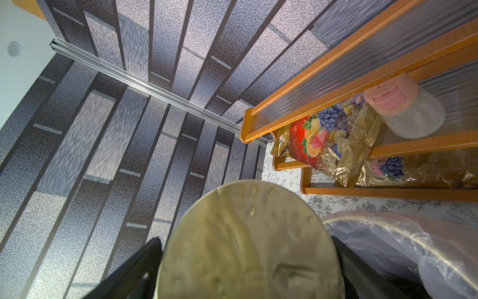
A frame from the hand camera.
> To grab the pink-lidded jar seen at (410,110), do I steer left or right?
right
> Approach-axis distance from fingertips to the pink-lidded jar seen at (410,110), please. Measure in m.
approximately 0.17 meters
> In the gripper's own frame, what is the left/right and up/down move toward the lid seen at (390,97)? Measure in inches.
right: 8 inches; up: 2 inches
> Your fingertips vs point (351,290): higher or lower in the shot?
higher
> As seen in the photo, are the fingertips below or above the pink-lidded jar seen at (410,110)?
below
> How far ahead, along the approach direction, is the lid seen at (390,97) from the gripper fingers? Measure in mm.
approximately 165 millimeters
